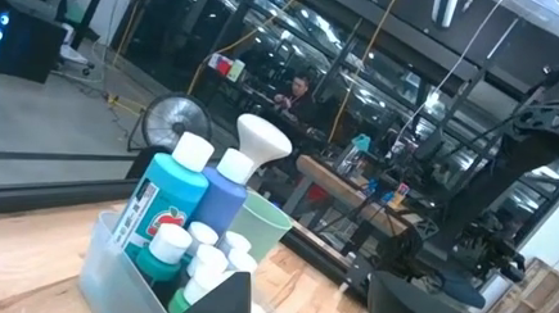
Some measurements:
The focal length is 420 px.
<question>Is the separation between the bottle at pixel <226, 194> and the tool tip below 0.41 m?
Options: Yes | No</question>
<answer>Yes</answer>
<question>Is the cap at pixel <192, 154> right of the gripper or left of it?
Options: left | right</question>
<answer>left</answer>
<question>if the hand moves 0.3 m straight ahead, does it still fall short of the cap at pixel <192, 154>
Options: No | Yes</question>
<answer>No</answer>
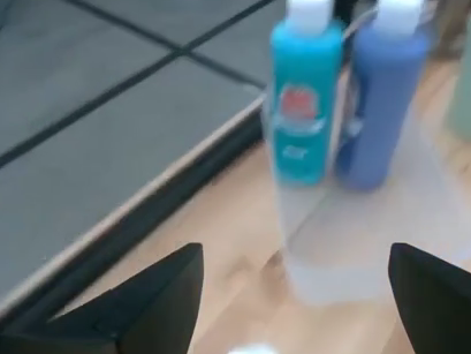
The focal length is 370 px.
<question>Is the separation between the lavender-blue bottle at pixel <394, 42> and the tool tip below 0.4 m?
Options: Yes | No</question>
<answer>Yes</answer>
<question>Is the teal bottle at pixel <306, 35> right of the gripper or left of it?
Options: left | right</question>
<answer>right</answer>
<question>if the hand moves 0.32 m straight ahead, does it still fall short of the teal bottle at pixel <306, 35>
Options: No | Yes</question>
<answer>No</answer>
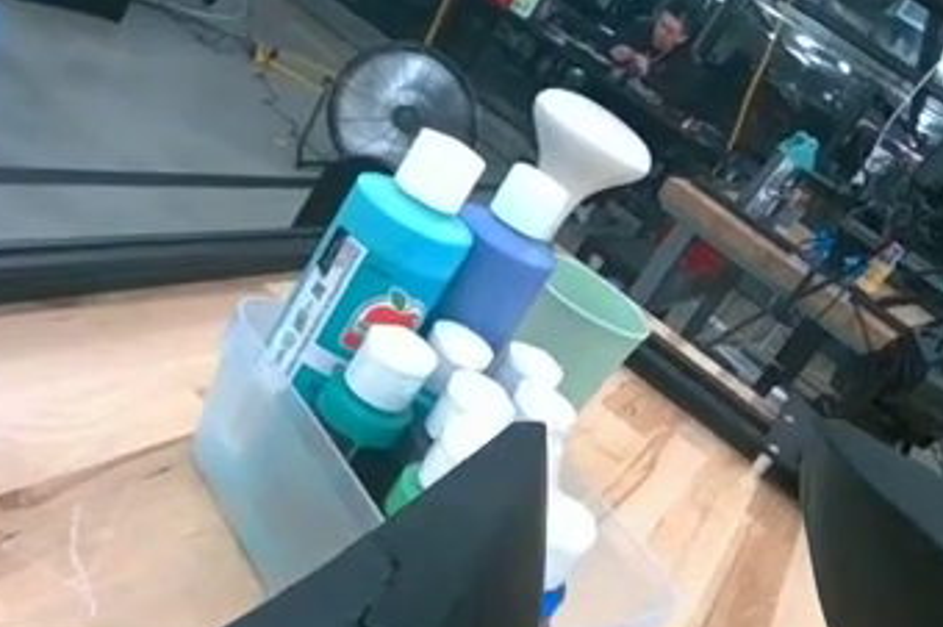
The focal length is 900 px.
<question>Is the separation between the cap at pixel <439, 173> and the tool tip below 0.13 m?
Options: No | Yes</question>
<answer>No</answer>
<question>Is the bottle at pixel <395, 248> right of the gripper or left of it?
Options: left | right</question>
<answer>left</answer>
